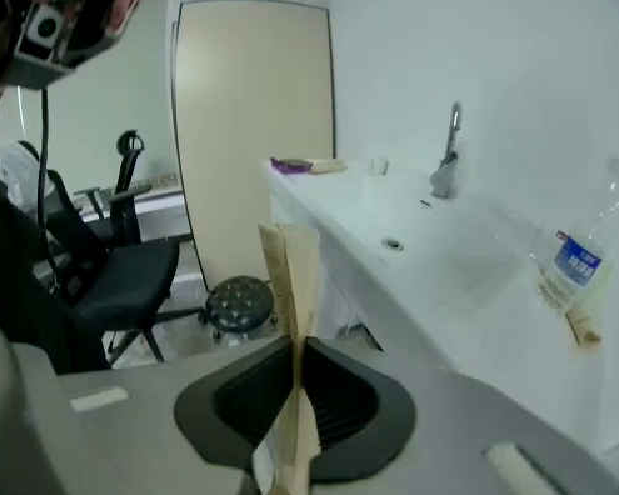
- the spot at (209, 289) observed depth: 116.4 cm
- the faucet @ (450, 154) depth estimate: 40.8 cm
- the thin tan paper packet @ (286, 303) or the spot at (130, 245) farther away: the spot at (130, 245)
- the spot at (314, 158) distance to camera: 105.8 cm
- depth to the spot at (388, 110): 64.9 cm
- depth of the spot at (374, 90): 67.3 cm
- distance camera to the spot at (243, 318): 79.8 cm
